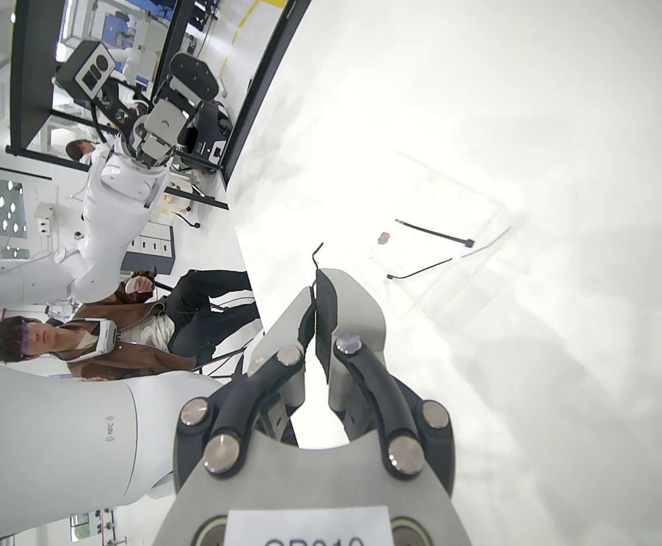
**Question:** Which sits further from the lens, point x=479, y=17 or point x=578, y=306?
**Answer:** Point x=479, y=17

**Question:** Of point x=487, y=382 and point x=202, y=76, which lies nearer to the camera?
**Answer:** Point x=487, y=382

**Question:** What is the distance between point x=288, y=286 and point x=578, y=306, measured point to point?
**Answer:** 0.293 meters

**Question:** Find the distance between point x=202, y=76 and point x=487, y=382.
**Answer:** 0.439 meters

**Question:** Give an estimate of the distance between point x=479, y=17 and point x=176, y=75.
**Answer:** 0.335 meters

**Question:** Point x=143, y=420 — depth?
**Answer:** 0.395 meters

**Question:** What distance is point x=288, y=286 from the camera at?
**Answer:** 0.350 meters

